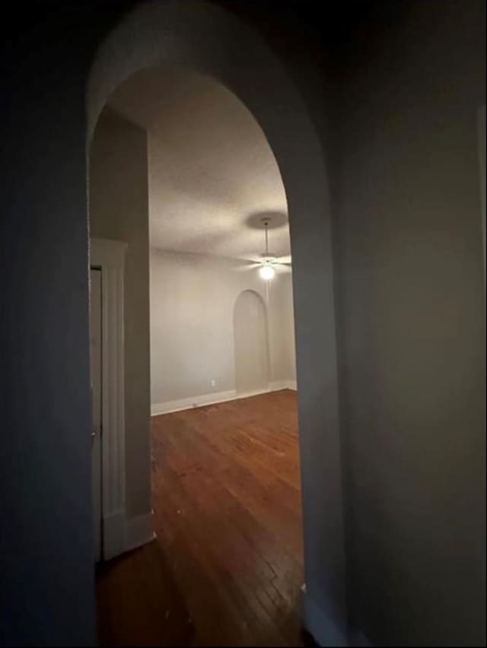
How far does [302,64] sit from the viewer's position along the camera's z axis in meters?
0.84

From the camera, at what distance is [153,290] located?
4.75 meters

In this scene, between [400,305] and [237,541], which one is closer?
[400,305]

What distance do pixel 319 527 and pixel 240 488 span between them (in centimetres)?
153

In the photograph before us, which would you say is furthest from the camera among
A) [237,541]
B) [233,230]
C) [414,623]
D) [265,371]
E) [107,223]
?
[265,371]

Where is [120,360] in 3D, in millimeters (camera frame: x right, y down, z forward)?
(-696, 205, 1617)

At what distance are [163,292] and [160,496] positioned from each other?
3400mm

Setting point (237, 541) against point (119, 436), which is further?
point (119, 436)

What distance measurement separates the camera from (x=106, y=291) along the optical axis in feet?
4.99

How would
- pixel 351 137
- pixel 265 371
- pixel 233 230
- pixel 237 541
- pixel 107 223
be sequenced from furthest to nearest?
pixel 265 371 > pixel 233 230 > pixel 107 223 > pixel 237 541 > pixel 351 137

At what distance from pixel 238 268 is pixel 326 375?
4957 mm

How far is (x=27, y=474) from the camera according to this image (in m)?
0.56

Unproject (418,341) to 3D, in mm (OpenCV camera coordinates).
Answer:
(371, 36, 607)

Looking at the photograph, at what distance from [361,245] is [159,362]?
463 cm

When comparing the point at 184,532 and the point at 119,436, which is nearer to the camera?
the point at 184,532

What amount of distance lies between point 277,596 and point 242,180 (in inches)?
110

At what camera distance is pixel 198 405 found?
17.4 ft

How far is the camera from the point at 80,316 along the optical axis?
0.59 meters

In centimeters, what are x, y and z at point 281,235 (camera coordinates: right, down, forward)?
(56, -130, 418)

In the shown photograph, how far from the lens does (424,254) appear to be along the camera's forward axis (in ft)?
1.95

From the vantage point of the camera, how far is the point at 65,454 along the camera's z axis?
1.86ft

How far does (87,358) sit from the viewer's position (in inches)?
23.6

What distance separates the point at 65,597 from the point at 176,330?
462 cm
